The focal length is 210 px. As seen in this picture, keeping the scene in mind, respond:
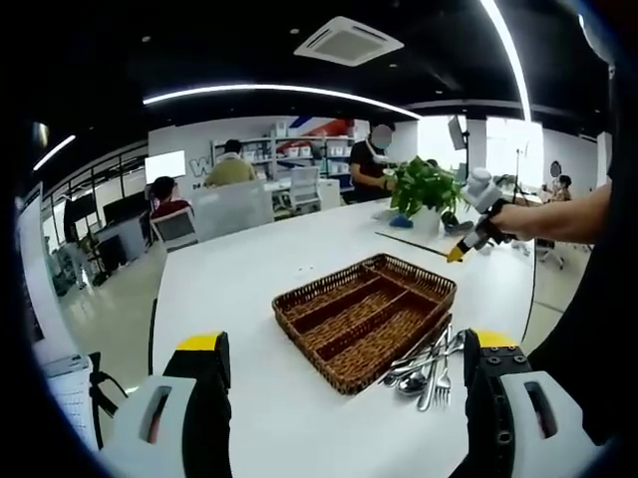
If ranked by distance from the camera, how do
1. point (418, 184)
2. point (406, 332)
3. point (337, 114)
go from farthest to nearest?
point (337, 114) > point (418, 184) > point (406, 332)

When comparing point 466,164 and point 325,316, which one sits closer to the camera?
point 325,316

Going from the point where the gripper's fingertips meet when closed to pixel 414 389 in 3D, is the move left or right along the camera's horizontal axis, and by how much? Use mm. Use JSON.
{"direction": "right", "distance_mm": 108}

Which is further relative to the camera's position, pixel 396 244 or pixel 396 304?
pixel 396 244

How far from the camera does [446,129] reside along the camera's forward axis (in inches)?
176.01

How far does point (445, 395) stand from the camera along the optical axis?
0.229m

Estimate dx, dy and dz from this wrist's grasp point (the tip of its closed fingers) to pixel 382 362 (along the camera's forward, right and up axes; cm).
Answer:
(15.3, 6.9, -12.8)

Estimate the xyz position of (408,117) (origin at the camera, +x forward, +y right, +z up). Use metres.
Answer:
(5.236, 2.105, 3.865)

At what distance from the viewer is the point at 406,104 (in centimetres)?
465.1

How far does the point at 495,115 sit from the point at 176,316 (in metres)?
6.000

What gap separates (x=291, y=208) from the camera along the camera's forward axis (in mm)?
2998

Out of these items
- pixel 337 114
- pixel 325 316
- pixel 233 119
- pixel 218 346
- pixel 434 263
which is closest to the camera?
pixel 218 346

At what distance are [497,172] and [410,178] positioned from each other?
4.879m

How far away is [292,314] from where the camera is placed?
43.1 cm

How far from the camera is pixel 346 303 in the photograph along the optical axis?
44.7cm

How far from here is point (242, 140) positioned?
4.745 m

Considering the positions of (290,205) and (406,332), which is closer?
(406,332)

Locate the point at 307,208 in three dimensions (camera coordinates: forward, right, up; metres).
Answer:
(3.191, -0.477, 0.562)

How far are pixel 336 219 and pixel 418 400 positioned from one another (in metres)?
0.983

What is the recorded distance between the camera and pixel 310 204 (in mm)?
3156

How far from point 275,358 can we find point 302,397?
97 mm

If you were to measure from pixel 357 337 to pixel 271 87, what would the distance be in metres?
4.405

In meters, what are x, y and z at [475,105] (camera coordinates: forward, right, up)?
(3.396, 3.287, 3.372)

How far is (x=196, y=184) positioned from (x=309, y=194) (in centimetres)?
382.1

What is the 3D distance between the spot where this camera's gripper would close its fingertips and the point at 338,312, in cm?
32.4

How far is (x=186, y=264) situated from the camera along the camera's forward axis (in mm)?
674

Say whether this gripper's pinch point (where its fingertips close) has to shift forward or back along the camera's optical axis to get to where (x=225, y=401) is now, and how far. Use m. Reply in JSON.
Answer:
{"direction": "back", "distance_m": 0.062}
